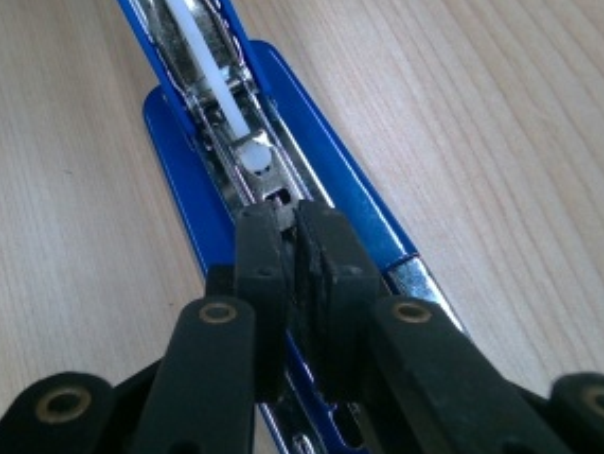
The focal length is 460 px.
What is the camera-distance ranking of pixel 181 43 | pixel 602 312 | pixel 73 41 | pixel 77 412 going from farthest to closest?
pixel 73 41, pixel 602 312, pixel 181 43, pixel 77 412

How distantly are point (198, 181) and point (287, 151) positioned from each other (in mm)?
36

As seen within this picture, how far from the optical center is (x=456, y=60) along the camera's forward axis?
0.153 metres

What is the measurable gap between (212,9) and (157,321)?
0.088m

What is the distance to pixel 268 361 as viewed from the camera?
78mm

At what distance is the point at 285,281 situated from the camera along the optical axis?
79 millimetres

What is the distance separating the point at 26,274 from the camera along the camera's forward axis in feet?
0.462

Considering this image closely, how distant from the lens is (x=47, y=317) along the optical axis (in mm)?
137

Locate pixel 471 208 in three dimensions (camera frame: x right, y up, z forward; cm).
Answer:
(4.9, 0.5, 14.1)

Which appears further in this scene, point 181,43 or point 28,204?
point 28,204

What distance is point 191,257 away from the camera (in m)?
0.140

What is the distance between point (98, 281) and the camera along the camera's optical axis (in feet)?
0.458

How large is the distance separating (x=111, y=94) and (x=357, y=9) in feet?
0.297

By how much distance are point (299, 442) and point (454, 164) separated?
0.093 metres

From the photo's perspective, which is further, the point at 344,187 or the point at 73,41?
the point at 73,41

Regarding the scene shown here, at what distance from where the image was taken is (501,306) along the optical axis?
134 mm

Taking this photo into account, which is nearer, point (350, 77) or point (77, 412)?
point (77, 412)

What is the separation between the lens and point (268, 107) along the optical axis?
109 mm

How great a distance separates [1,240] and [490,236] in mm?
155

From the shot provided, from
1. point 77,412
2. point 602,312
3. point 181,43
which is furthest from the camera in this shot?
point 602,312

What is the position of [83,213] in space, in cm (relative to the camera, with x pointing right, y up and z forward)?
(-7.2, 0.5, 14.5)

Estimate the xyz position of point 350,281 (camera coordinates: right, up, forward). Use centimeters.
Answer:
(0.8, -0.9, 7.6)

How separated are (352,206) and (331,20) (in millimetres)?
81
